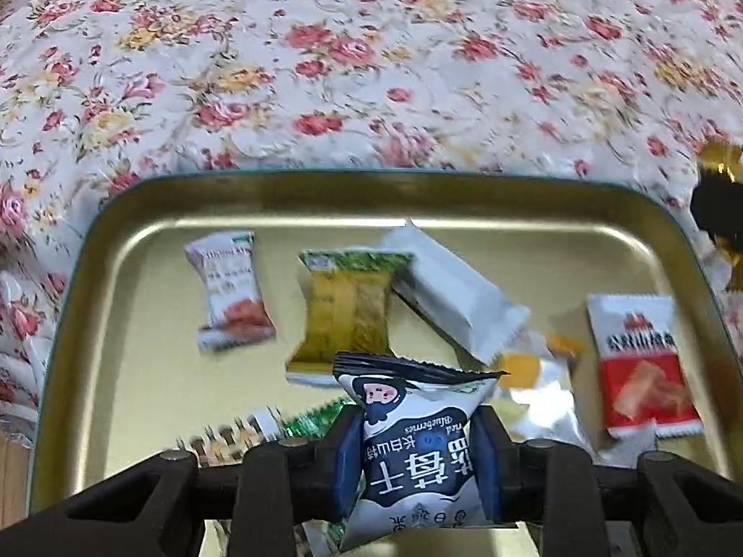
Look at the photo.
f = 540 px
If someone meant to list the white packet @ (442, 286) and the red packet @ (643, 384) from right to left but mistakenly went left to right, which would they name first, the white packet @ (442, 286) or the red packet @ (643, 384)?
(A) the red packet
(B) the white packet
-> (B)
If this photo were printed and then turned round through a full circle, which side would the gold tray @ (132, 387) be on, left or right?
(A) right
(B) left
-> (B)
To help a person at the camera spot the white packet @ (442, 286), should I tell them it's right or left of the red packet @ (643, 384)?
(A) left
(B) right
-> (A)
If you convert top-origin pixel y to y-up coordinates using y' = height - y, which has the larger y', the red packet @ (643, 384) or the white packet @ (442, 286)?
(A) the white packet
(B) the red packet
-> (A)
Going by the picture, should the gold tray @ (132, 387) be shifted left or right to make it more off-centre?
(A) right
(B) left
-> (B)
